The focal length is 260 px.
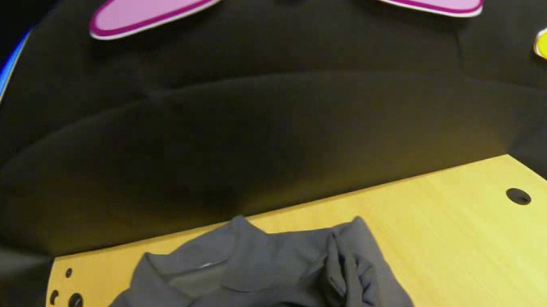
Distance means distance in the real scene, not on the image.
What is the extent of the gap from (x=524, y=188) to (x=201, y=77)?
0.552 meters

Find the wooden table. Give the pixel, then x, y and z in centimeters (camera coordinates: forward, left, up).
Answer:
(527, 272), at (17.0, -31.3, -16.5)

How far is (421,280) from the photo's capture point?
0.736 feet

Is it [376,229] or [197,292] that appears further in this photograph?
[376,229]

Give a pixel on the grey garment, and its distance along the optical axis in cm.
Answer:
(228, 295), 26.0 cm

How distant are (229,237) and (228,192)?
7.6 cm

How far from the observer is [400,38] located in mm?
197

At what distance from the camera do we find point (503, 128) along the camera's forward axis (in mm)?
317

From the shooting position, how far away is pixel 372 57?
8.26 inches

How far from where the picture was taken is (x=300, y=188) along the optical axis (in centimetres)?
34.2

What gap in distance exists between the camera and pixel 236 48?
19.2 cm

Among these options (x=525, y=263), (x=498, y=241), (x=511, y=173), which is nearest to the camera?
(x=525, y=263)

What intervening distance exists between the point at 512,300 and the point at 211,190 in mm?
402

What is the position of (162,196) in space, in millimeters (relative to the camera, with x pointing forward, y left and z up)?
(299, 143, -52)

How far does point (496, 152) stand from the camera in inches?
15.02

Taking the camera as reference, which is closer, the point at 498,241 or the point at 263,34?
the point at 263,34

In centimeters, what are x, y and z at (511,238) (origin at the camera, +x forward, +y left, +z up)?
(22.8, -33.1, -12.7)

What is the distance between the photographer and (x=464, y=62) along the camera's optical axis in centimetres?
22.0

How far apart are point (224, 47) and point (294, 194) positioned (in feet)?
0.782
